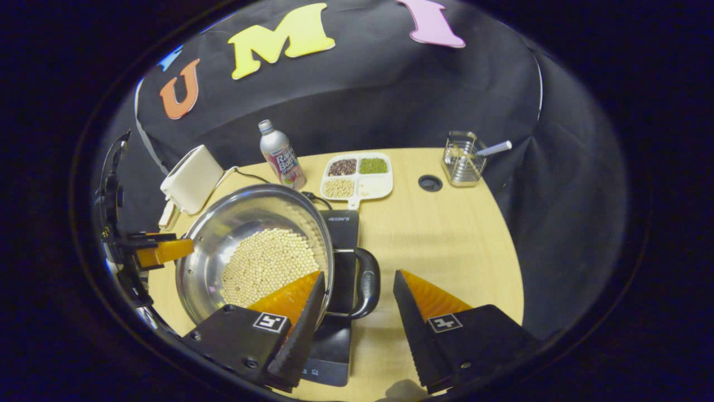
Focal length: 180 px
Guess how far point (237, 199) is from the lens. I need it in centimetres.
Point (237, 199) sits about 22.1 cm away.
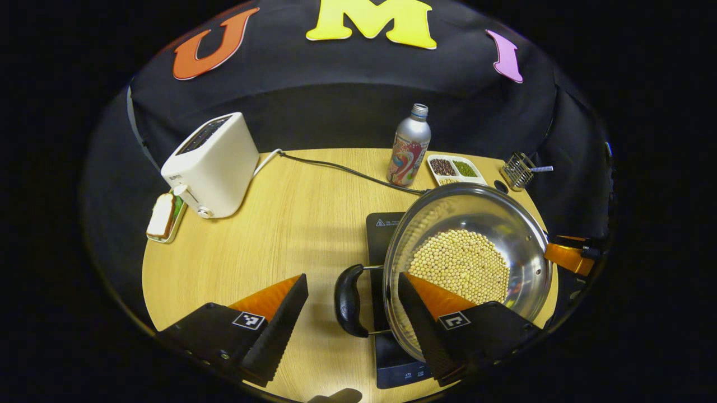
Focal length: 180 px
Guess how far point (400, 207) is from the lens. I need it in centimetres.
Point (400, 207) sits about 28.0 cm away.
